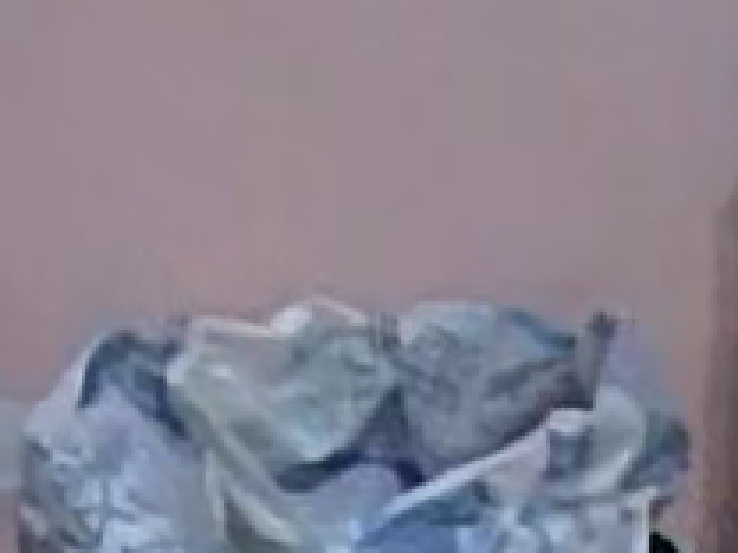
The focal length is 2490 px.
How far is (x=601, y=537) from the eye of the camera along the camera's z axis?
3.102ft

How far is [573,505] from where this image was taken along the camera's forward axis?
3.101 ft

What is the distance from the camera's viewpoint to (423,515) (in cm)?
91.3

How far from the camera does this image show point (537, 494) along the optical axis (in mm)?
945
